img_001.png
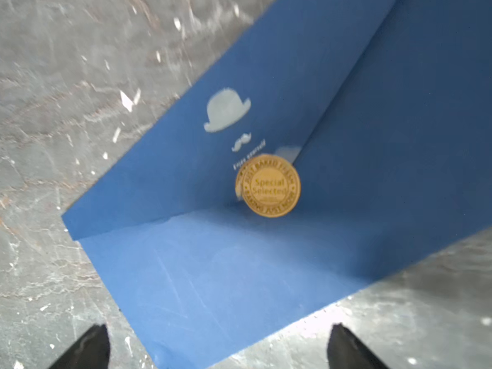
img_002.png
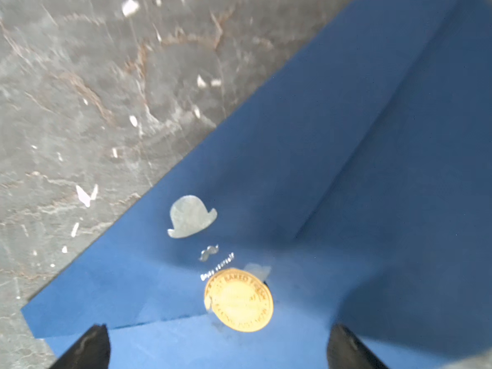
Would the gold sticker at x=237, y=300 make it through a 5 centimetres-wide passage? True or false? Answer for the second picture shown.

true

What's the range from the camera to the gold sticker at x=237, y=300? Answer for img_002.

11.2 centimetres

